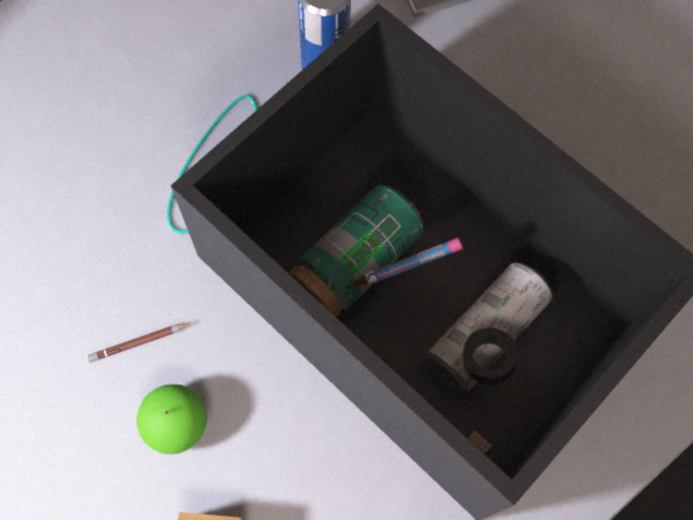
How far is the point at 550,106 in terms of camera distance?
0.97 metres

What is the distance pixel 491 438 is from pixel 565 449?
73 millimetres

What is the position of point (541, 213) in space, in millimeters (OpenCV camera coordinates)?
(188, -44, 840)

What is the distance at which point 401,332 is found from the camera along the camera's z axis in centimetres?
87.3

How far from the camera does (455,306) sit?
0.88 metres

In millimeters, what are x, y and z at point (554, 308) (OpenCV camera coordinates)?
(211, 49, 885)

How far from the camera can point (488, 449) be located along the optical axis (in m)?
0.83

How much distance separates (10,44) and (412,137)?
46.6cm

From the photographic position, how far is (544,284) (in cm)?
84.0

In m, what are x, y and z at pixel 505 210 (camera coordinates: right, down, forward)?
(0.162, -0.050, 0.892)

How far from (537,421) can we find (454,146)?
0.28 metres

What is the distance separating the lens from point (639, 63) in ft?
3.26

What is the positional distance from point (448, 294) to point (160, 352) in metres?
0.29

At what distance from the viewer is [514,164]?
810 millimetres

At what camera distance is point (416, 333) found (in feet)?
2.86

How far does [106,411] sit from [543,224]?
0.46 m

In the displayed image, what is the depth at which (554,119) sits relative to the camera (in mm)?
965

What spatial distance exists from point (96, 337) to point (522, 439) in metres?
0.43
